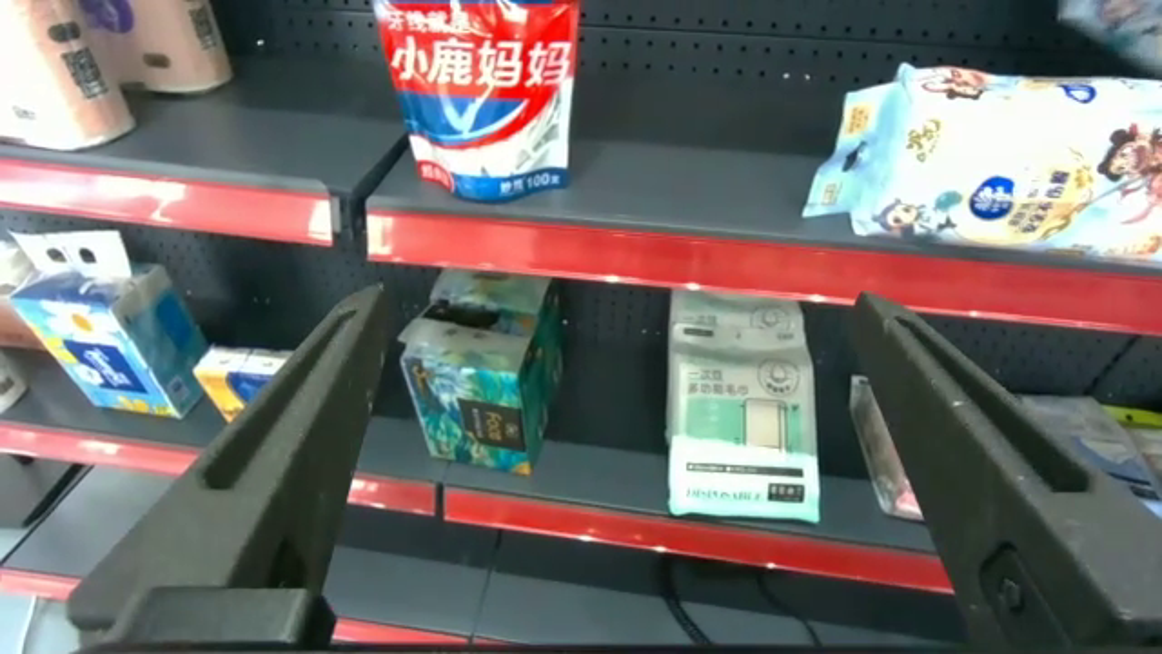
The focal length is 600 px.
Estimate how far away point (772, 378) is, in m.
0.699
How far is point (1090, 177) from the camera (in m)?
0.372
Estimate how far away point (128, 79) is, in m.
0.570
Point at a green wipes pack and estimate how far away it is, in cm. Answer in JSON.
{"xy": [739, 426], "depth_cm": 68.8}
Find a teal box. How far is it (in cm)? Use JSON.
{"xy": [115, 327], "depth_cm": 65.6}
